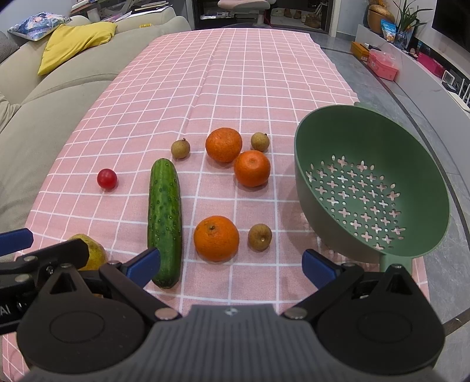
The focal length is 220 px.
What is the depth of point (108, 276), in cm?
7.3
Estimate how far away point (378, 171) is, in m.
0.263
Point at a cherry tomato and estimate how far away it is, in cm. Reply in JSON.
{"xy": [106, 178], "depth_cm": 26.0}
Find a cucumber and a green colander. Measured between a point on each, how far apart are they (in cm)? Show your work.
Cucumber: pixel (164, 220), depth: about 20.7 cm
Green colander: pixel (373, 182), depth: about 26.5 cm
Offset in the image plane: about 26.9 cm
Depth offset = 26.5 - 20.7 = 5.8 cm
Straight-line distance = sqrt(offset in the image plane^2 + depth offset^2) = sqrt(26.9^2 + 5.8^2) = 27.5 cm
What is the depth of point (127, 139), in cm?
33.2
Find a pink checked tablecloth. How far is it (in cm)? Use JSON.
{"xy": [235, 73], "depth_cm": 44.1}
